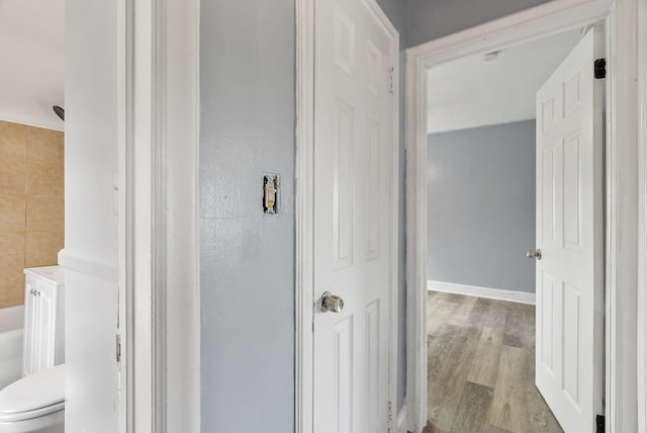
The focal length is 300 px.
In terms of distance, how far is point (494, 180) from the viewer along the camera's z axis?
4.14 meters

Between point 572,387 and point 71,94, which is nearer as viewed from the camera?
point 71,94

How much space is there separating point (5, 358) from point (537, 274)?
12.6 ft

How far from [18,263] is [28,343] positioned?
998 millimetres

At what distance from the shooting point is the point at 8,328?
99.4 inches

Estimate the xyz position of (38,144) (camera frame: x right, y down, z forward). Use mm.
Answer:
(-2534, -644, 2668)

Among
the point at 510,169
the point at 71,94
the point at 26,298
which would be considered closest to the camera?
the point at 71,94

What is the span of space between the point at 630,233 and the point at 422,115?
38.9 inches

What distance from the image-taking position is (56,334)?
67.2 inches

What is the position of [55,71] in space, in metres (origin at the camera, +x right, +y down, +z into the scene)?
(-1.78, -0.96, 1.99)

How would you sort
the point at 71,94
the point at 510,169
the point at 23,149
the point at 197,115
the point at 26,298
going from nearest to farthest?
the point at 197,115, the point at 71,94, the point at 26,298, the point at 23,149, the point at 510,169

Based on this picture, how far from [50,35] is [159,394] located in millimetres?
2052

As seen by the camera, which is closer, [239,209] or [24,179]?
[239,209]

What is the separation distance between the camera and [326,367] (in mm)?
995

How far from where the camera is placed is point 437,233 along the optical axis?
4.62 meters

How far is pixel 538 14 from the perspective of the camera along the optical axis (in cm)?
129

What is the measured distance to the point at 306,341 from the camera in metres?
0.89

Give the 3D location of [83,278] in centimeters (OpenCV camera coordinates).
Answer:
(-79, 20, 99)

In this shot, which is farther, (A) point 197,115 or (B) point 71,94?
(B) point 71,94

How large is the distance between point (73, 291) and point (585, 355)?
2.17 metres

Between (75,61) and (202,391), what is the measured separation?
112 centimetres

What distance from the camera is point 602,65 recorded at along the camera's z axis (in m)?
1.27

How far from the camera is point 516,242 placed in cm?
403
